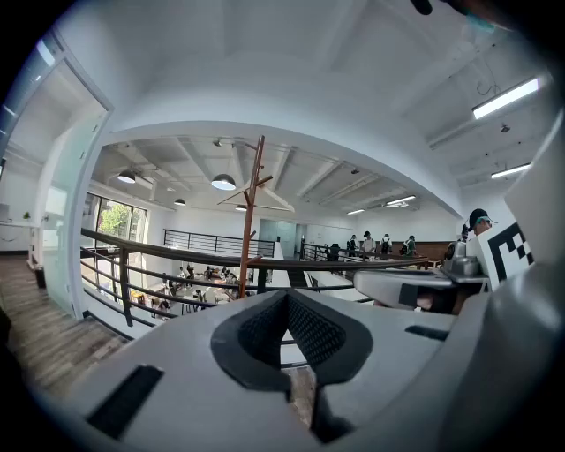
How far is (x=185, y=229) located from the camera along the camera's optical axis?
5.520m

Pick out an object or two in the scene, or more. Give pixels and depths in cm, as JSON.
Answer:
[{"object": "coat stand", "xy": [251, 212], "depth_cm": 63.9}]

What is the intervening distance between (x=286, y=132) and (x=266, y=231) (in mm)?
5548

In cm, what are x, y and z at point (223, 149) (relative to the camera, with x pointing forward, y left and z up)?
(333.6, 171.4, 216.6)

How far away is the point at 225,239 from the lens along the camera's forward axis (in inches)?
236.06

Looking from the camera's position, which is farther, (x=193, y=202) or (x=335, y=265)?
(x=193, y=202)

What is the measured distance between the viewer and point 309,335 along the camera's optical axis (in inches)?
2.87

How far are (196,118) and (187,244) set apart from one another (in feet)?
20.711

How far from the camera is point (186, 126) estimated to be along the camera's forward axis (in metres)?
0.968

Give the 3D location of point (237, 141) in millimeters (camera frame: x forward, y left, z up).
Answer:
(2796, 1094, 2000)

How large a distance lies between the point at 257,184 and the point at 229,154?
3804mm

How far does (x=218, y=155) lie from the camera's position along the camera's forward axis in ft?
11.896

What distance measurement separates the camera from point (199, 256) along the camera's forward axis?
35.38 inches

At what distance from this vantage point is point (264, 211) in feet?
20.862

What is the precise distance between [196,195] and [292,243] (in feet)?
17.233

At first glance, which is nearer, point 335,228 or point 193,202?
point 193,202

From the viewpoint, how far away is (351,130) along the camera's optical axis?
123.7 centimetres

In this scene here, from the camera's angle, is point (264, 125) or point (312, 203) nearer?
point (264, 125)
